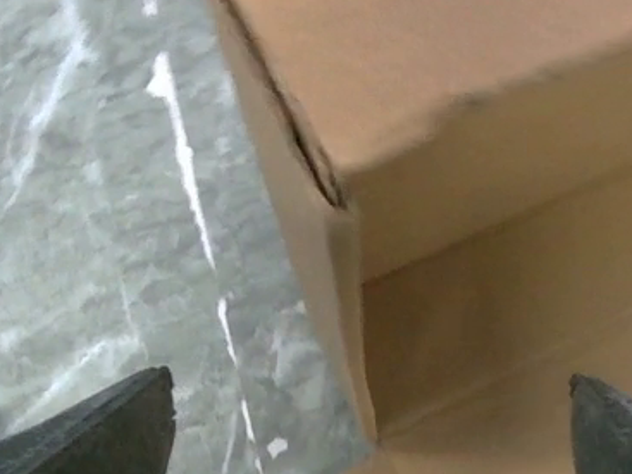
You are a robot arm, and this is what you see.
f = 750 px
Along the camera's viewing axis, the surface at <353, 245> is 126mm out.
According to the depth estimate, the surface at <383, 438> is 284mm from the camera.
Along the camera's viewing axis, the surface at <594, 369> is 293mm out.
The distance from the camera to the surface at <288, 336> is 299mm.
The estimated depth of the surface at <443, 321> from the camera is 300mm.
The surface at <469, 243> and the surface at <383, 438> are 89mm apart.
